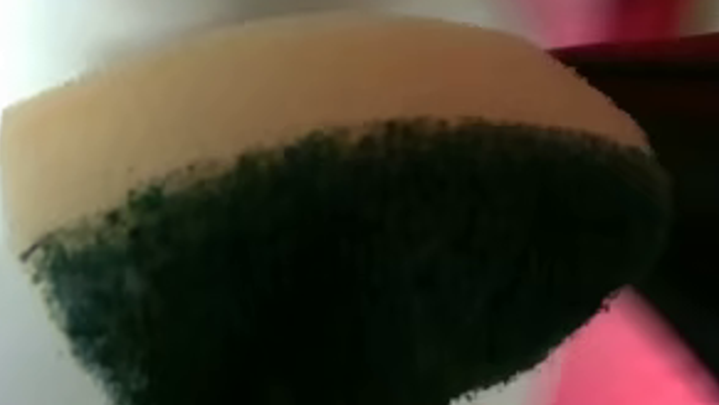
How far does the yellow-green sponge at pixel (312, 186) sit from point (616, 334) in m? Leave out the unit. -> 0.165
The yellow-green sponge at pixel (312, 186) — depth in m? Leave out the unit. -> 0.064
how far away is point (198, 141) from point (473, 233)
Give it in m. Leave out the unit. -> 0.025
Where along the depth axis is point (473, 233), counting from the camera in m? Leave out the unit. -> 0.070
